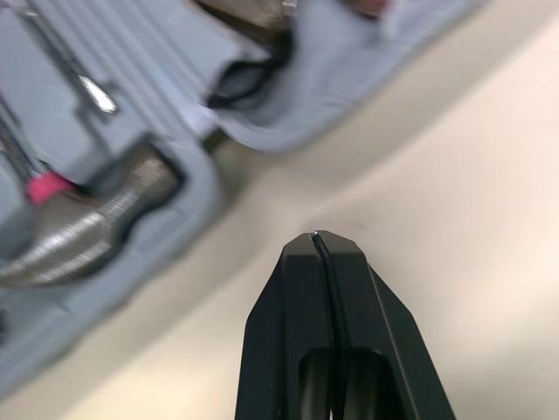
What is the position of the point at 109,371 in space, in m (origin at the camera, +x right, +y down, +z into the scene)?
(-0.054, 0.049, 0.107)

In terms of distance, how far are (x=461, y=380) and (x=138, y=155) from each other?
113mm

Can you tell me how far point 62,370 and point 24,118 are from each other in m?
0.084

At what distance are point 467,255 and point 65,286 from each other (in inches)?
4.73

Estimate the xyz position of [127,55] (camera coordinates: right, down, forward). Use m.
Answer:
(-0.051, -0.052, 0.111)

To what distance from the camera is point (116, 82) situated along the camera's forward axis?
0.366 ft

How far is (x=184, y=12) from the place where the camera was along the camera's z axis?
0.108 metres

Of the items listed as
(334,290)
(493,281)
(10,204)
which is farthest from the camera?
(10,204)

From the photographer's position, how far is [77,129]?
0.366 feet

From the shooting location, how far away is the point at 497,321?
0.092m

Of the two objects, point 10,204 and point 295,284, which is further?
point 10,204

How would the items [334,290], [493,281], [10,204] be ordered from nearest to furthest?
[334,290] → [493,281] → [10,204]

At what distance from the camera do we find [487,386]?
0.293 feet

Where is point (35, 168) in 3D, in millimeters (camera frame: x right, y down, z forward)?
(-83, -16, 114)

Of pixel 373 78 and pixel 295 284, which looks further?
pixel 373 78

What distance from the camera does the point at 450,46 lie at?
100 mm

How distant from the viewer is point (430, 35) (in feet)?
0.313

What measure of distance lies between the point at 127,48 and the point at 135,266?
0.071 metres

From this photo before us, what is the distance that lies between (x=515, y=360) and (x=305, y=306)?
2.60 inches

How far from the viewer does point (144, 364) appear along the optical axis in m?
0.106

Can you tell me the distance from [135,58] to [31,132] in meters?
0.044

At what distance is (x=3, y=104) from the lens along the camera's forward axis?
0.387 ft
